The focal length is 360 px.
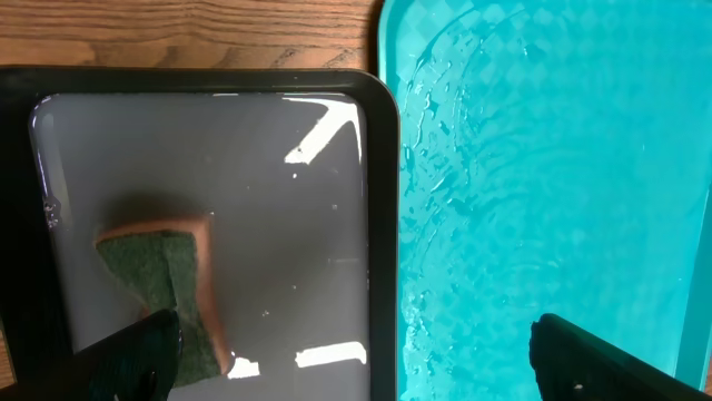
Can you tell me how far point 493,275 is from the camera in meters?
0.26

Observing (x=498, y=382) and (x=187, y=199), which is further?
(x=498, y=382)

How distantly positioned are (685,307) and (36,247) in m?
0.47

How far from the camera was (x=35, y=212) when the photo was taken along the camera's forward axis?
0.585 feet

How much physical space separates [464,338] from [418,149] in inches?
5.67

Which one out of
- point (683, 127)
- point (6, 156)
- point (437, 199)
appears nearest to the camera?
point (6, 156)

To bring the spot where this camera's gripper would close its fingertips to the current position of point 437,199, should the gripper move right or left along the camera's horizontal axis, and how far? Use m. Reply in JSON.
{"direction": "right", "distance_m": 0.054}

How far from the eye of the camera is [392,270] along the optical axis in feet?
0.71

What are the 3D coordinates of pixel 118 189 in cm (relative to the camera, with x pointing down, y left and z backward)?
(-0.6, 12.8, -19.2)

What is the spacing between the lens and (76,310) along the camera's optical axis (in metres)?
0.20

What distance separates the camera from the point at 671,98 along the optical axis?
0.871 ft

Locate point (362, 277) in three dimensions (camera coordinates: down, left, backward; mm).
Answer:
(49, -3, -234)

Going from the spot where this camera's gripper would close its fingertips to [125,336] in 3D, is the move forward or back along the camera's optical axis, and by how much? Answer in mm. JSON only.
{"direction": "back", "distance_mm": 21}

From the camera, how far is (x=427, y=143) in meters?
0.23

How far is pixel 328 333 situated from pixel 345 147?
121 millimetres

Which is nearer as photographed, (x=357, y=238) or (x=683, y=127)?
(x=357, y=238)

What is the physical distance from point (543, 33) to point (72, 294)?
321mm

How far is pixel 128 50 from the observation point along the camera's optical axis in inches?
7.26

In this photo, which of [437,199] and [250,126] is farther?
[437,199]

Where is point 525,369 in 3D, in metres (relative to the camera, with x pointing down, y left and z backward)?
(0.134, -0.134, -0.285)

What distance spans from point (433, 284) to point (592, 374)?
0.588ft

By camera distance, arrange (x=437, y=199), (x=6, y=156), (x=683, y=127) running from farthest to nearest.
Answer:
(x=683, y=127) → (x=437, y=199) → (x=6, y=156)

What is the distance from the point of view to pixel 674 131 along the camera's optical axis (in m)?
0.27

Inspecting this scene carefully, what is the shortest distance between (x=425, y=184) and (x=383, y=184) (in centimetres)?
3.8

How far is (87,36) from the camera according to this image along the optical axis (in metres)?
0.18

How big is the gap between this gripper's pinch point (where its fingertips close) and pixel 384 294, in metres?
0.13

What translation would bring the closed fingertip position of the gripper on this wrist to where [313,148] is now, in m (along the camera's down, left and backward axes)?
(-0.064, 0.025, -0.116)
